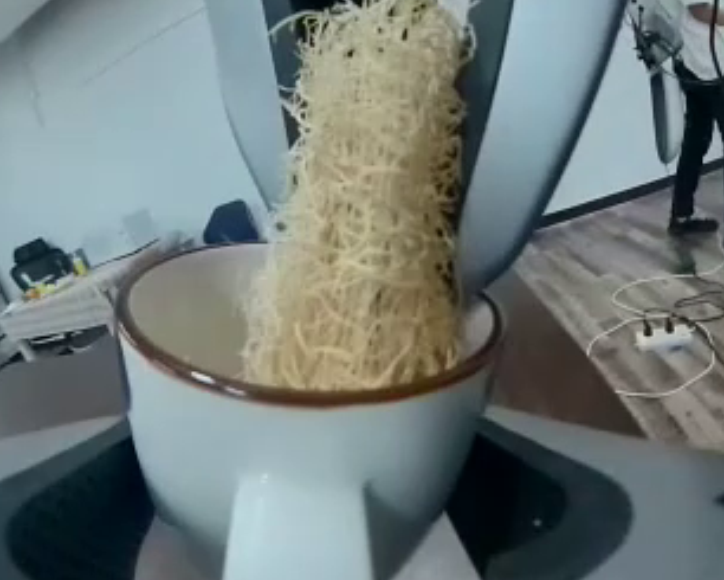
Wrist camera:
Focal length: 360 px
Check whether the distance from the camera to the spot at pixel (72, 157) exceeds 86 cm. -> Yes
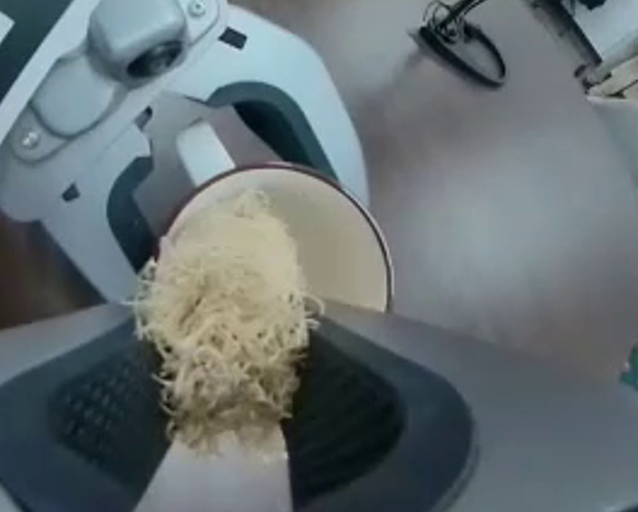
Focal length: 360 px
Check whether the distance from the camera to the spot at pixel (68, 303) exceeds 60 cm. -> No
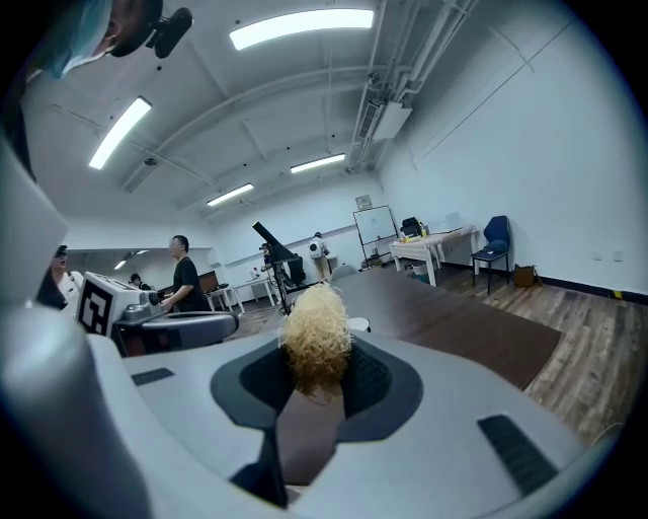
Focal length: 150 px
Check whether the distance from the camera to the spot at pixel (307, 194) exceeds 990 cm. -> No
